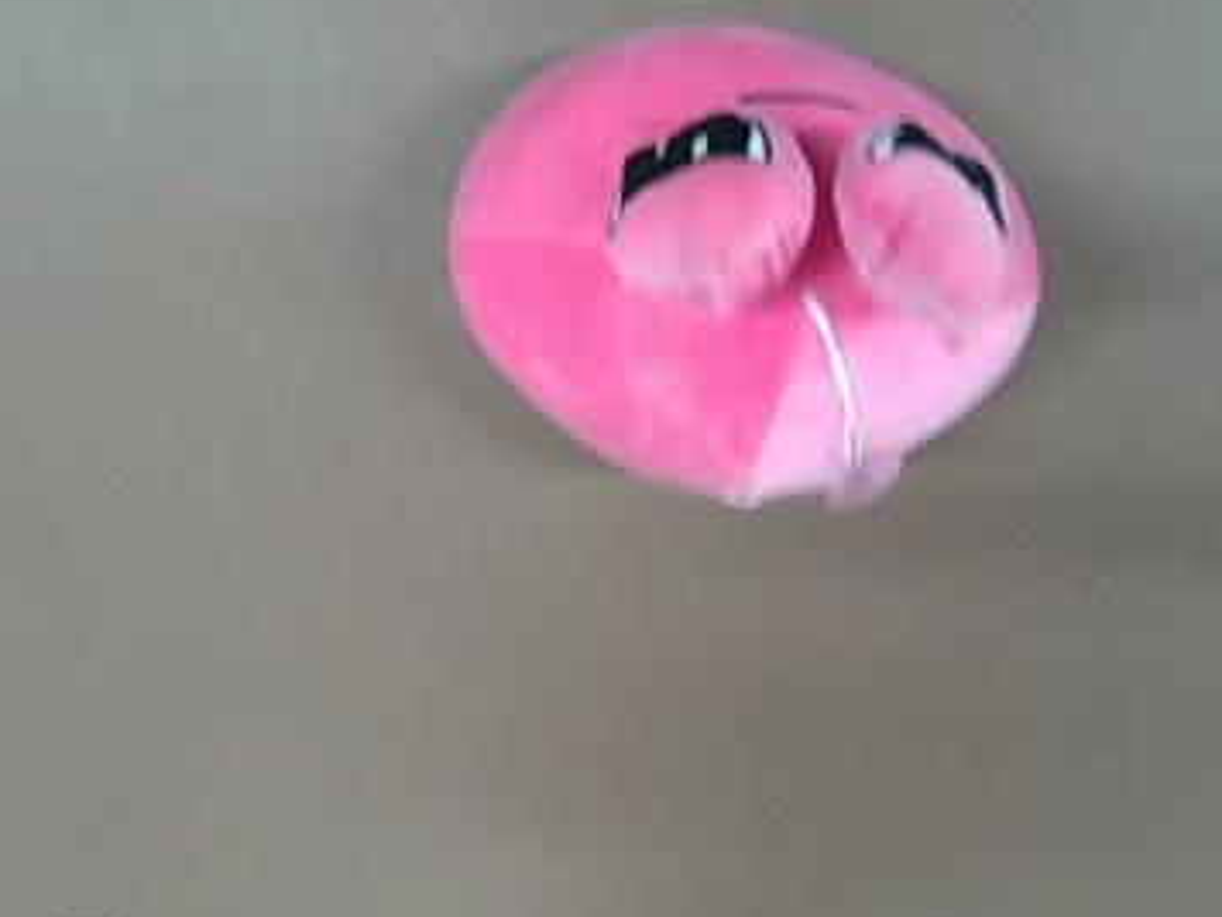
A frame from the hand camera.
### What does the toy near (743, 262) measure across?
16.7 centimeters

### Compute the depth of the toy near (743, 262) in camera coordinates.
33.7 centimeters

